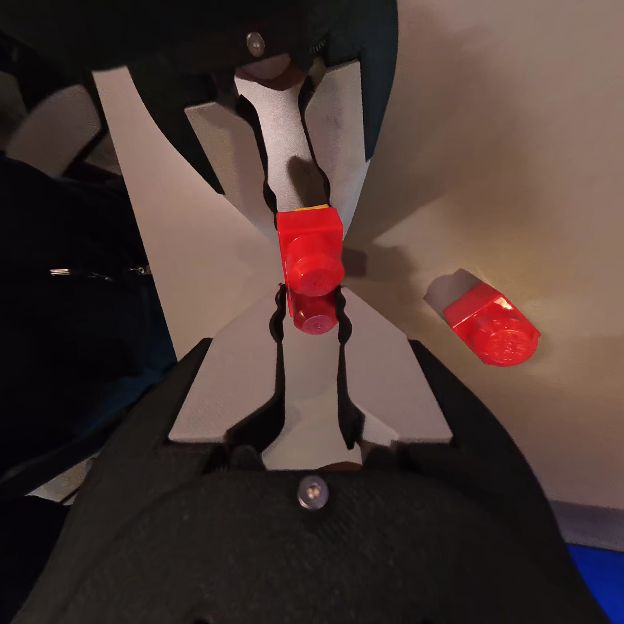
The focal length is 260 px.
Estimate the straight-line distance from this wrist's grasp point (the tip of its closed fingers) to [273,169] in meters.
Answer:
0.107

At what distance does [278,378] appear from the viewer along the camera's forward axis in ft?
0.258

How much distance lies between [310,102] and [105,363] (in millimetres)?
382

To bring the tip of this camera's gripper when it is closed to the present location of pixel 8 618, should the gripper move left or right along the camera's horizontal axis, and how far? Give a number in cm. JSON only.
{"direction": "left", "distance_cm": 25.5}

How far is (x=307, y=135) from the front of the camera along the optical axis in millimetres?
117

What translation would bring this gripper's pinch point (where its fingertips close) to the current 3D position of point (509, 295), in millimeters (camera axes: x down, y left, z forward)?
(4, -130, 19)

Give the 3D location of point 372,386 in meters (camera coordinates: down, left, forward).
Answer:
(0.022, -0.018, 0.076)

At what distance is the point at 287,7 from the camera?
0.082 meters

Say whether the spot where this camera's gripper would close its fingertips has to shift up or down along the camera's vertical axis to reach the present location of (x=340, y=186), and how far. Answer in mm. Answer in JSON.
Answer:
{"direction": "up", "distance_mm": 53}

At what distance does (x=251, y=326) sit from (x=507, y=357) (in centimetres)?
12.5

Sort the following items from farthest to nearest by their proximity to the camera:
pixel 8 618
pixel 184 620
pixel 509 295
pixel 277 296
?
pixel 8 618 > pixel 509 295 > pixel 277 296 > pixel 184 620

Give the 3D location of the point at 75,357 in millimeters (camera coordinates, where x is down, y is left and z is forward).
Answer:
(53, 279, 309)

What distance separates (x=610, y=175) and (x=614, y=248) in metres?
0.040

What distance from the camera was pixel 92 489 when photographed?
0.053 metres

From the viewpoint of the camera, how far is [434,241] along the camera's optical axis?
0.176 meters

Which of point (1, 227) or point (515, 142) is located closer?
point (515, 142)

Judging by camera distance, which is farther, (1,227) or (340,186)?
(1,227)

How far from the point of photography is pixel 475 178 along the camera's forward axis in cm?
16.0

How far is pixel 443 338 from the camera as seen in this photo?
0.629 ft

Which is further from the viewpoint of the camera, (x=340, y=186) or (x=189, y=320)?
(x=189, y=320)

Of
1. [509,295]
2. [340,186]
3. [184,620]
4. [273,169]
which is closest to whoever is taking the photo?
[184,620]

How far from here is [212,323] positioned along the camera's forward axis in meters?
0.256

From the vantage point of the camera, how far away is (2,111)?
3.993 ft

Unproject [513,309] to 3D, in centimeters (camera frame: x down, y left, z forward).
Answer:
(-0.1, -10.7, 13.9)

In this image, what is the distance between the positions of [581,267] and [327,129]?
16.8cm

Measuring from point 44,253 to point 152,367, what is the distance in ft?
0.658

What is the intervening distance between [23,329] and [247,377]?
33.8cm
